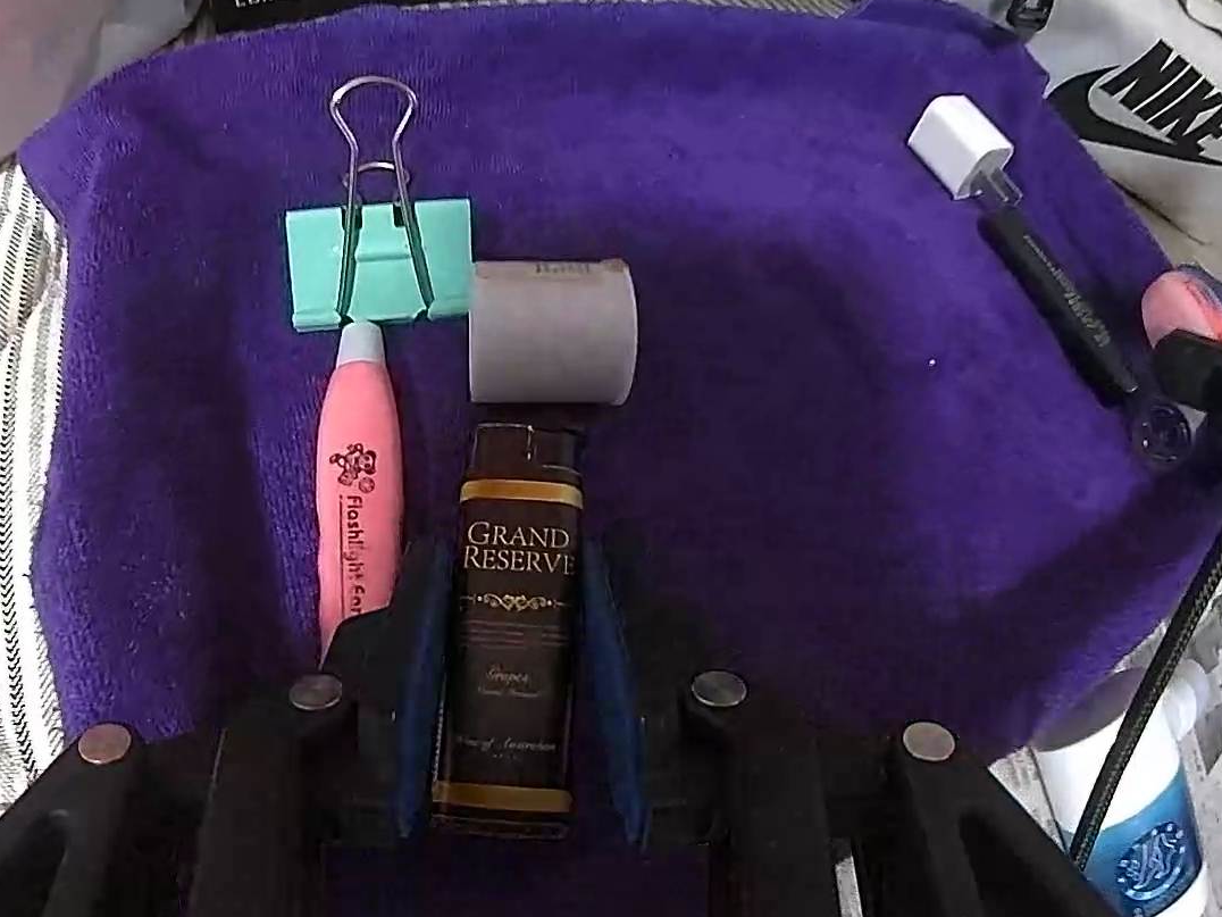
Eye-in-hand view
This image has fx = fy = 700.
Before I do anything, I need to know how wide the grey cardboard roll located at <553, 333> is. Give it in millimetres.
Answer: 32 millimetres
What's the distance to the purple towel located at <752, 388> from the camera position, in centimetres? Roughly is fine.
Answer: 16 centimetres
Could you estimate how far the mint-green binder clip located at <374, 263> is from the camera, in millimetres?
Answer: 150 millimetres
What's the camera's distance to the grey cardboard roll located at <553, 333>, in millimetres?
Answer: 131 millimetres
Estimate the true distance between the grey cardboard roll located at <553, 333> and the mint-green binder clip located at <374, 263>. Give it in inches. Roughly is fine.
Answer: 2 inches
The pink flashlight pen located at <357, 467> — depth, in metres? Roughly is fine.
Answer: 0.13 metres
